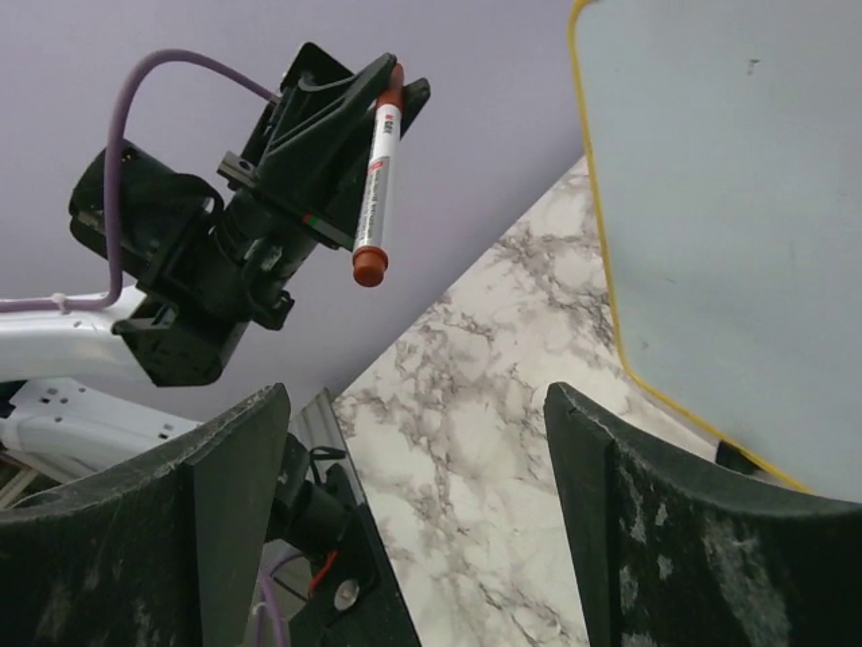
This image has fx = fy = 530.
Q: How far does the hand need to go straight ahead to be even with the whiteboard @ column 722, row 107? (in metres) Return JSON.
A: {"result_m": 0.155}
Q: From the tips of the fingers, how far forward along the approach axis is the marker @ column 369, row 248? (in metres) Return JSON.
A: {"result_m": 0.032}
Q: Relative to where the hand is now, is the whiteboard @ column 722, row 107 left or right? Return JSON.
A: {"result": "right"}
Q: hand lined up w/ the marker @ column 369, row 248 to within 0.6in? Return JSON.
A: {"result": false}
